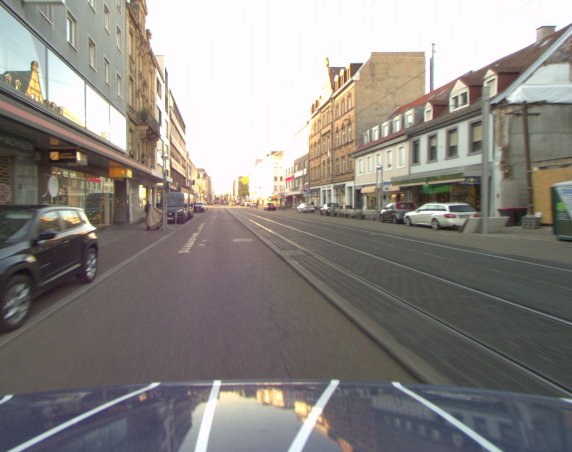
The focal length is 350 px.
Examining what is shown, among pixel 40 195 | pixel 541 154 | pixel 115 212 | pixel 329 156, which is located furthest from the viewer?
pixel 329 156

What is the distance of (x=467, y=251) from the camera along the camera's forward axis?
1217 centimetres

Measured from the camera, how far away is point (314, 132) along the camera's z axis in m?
61.5

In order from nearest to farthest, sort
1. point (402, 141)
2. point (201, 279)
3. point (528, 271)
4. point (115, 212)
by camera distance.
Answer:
1. point (201, 279)
2. point (528, 271)
3. point (115, 212)
4. point (402, 141)

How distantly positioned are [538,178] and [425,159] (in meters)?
10.3

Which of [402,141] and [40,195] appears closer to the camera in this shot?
[40,195]

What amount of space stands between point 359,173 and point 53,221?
40668mm

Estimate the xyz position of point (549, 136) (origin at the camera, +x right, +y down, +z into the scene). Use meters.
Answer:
(14.62, -5.26, 23.24)

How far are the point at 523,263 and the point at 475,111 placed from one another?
17.6 metres

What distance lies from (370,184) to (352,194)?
677cm

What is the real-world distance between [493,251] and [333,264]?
6780 mm

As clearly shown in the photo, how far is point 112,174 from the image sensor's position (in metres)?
17.6

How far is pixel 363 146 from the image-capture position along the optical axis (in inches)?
1629

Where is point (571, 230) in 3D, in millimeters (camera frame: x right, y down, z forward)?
(10175, 98, 15305)

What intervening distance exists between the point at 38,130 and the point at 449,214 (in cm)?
1947

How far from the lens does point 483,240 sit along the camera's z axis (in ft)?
56.0

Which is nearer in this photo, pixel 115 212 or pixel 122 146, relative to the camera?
pixel 115 212

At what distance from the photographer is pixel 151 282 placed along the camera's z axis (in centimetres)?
713

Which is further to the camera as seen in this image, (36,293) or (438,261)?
(438,261)

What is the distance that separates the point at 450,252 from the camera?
459 inches

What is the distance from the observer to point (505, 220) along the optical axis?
63.7 feet

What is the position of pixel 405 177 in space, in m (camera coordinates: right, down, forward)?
(8.98, -3.94, 29.90)

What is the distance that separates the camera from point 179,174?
54.7m
